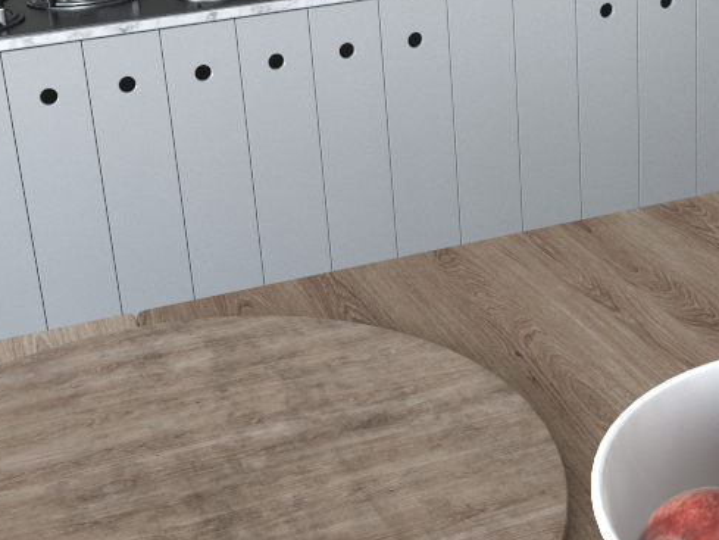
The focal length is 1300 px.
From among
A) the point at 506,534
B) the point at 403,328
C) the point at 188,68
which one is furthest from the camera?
the point at 188,68

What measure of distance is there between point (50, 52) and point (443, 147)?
865mm

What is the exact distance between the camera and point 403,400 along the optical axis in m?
1.09

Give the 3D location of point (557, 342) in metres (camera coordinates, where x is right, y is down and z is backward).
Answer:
(0.18, 0.07, -1.20)

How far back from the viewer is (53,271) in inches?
106

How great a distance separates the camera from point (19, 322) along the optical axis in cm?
272

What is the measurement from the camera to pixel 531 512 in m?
0.93

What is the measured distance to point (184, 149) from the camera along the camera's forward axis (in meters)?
2.68

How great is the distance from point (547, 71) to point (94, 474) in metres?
2.02

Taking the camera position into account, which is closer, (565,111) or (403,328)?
(403,328)

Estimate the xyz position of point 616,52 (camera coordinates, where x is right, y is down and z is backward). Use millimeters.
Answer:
(583, -493, -2895)

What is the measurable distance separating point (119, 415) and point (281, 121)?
167cm

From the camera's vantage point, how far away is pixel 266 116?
2706 millimetres

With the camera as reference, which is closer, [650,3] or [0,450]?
[0,450]

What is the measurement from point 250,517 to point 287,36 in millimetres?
1817

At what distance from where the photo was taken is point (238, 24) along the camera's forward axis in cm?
262

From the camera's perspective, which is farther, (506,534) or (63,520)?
(63,520)

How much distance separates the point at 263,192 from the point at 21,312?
55 centimetres

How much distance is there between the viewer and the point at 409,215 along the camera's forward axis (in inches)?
114

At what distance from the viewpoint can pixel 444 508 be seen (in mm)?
948

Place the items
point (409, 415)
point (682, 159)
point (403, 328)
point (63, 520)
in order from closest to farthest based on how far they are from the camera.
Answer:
point (63, 520), point (409, 415), point (403, 328), point (682, 159)

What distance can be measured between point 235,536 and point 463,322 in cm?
38

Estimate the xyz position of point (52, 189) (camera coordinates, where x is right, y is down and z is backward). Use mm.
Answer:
(-614, -164, -2631)
